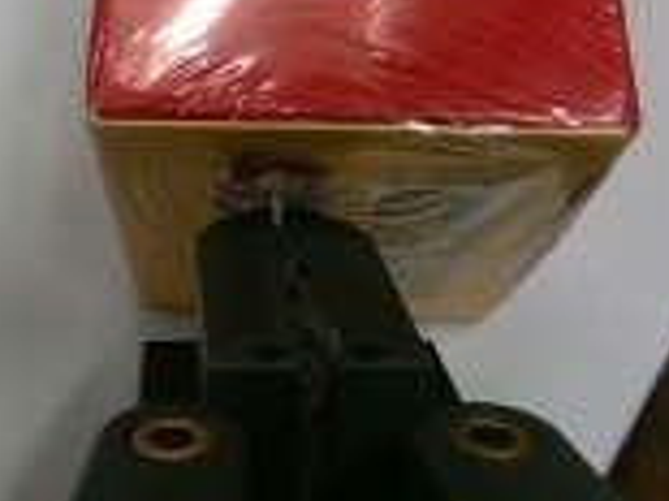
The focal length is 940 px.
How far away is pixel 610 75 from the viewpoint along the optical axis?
9.9cm

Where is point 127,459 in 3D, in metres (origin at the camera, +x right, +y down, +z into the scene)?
(-0.015, 0.015, 0.067)

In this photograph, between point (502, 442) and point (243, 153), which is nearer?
point (502, 442)

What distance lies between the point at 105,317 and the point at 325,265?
2.23 inches

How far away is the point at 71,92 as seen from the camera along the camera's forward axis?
147 mm

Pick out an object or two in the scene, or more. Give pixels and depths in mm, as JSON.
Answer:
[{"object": "box", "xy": [356, 41], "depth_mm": 98}]

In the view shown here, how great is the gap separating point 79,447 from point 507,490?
75 mm

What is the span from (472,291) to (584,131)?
0.03m

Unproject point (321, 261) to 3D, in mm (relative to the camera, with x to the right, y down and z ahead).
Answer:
(-2, 1, 88)

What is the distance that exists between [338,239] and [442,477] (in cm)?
2.9

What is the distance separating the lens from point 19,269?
134 millimetres

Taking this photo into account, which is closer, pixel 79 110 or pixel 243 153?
pixel 243 153

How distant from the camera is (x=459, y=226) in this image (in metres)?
0.11

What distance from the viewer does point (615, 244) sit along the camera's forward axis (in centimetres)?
14.7

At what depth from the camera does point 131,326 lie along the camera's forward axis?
13.3 cm

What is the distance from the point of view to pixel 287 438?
76 mm

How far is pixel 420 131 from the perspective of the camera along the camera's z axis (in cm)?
9.5

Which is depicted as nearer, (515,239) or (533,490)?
(533,490)
